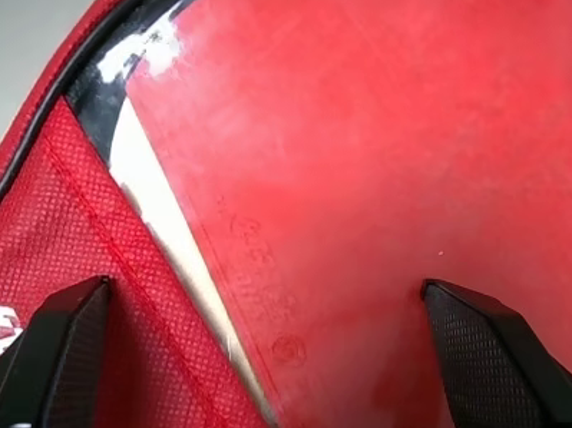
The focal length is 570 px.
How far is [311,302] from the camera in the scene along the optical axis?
0.131 meters

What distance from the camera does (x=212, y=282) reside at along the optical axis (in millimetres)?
129

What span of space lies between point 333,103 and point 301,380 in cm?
6.5

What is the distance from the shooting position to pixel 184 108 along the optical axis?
13.1 centimetres

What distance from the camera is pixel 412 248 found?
0.135 m

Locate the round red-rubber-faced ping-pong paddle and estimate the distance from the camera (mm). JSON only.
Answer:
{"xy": [432, 163], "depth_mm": 137}

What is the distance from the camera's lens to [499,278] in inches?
5.37

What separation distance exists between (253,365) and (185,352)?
0.016 metres

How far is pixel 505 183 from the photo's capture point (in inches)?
5.45

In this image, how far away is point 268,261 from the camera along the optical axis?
13.1 cm

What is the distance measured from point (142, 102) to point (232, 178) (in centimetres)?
2.7

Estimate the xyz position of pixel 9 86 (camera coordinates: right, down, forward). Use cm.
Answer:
(-6.2, -2.9, 12.5)

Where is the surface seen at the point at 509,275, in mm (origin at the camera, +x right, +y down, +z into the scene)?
(53, 15, 137)

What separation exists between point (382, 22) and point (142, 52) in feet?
0.185

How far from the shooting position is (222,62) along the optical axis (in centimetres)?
13.3
